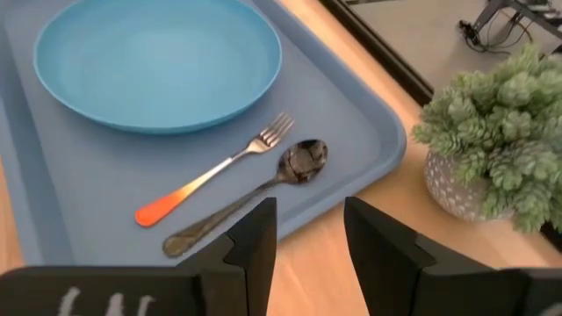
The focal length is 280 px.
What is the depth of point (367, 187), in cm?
28.5
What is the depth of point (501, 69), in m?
0.22
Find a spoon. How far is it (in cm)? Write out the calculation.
Pixel: (301, 163)
Edges: (172, 257), (326, 144)
Apparent span = sqrt((326 - 172)**2 + (257 - 144)**2) = 191 px
Actual span ~ 16.5 cm
Depth = focal length * actual span / apparent span = 280 * 16.5 / 191 = 24.2 cm
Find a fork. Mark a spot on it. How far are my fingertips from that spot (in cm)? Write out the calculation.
Where the fingertips would meet: pixel (310, 207), depth ~ 10.9 cm
Fork: pixel (153, 211), depth ~ 23.2 cm
Forward = object depth - fingertip depth = 23.2 - 10.9 = 12.3 cm
Right of the fingertips ~ -11.7 cm
Down from the fingertips ~ 2.5 cm
Distance = sqrt(forward**2 + right**2 + down**2) = sqrt(12.3**2 + (-11.7)**2 + 2.5**2) = 17.2 cm
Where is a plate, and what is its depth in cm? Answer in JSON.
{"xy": [159, 66], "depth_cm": 32.9}
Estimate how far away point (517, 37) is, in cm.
236.6
